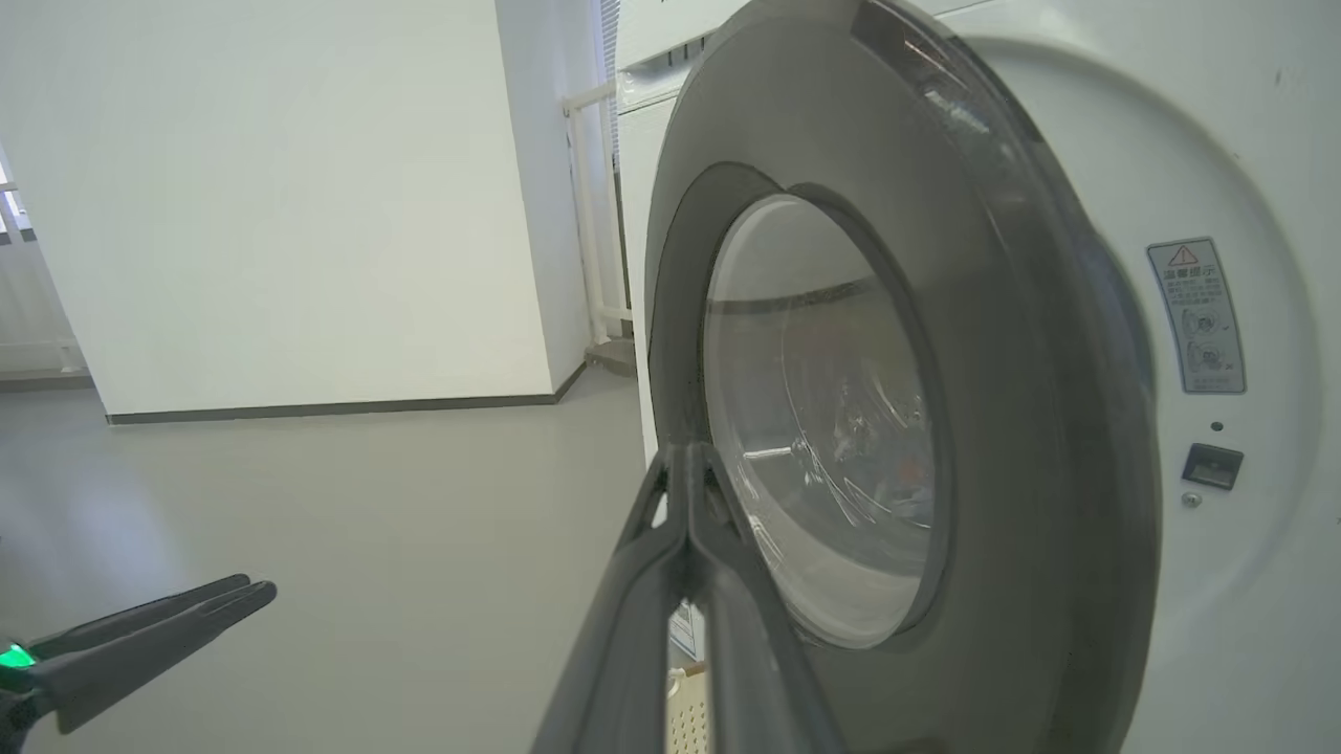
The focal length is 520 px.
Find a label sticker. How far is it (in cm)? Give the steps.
Position in the image: (1185, 260)
Endpoints: (1179, 241), (1220, 392)
Span in pixels = √((1220 − 1179)² + (392 − 241)²) = 156 px
Actual span ≈ 7.6 cm
Distance from the camera = focal length × actual span / span in pixels = 520 × 7.6 / 156 = 25.3 cm
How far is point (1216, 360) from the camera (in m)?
0.240
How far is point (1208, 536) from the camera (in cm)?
25.7
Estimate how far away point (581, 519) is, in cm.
102.9
